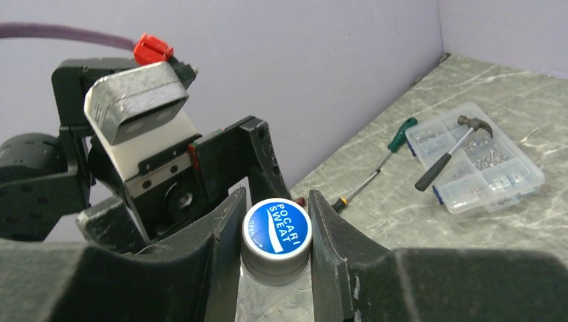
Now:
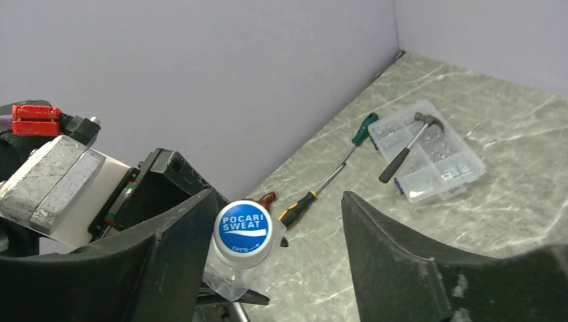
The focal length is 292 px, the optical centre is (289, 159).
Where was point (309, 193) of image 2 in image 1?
[339, 200]
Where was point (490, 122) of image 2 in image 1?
[551, 127]
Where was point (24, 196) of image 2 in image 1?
moved
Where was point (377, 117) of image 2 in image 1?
[416, 122]
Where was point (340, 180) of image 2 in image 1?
[373, 187]
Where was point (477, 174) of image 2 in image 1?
[534, 185]
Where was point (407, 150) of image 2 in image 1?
[448, 156]
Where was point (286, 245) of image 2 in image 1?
hidden
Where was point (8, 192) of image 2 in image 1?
moved
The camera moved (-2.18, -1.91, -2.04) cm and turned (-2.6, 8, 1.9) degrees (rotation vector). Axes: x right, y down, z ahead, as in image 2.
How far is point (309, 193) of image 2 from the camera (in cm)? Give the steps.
Same point in image 1: (339, 200)
Lens distortion: small
Without the rotation = (339, 200) rotated by (2.6, -8, -1.9) degrees = (299, 185)
Disparity in x = 299 - 309 = -10 px
Pixels from centre = 299 - 289 = 10 px
Depth = (focal length * move right - pixels from centre * move ahead) / disparity = (292 * (-2.18) - 10 * (-2.04)) / (-10) = (-636.56 - (-20.4)) / (-10) = -616.16 / (-10) = 61.6 cm
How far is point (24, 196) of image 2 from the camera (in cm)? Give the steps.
Same point in image 1: it moved, so can't triangulate
Estimated depth ≈ 13.2 cm
